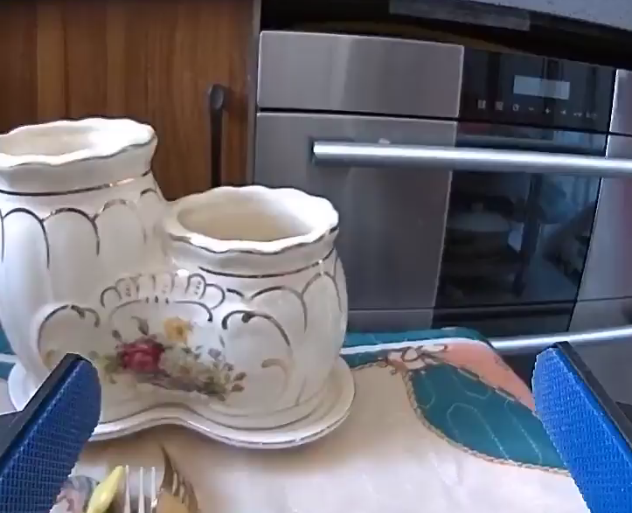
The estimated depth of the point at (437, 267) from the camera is 576 mm.
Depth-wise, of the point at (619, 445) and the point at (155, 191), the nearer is the point at (619, 445).
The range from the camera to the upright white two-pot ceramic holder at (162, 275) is 221 mm.
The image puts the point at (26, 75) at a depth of 451 mm.
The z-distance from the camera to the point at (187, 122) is 487 mm.
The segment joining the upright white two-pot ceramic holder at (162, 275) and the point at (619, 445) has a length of 186 mm.
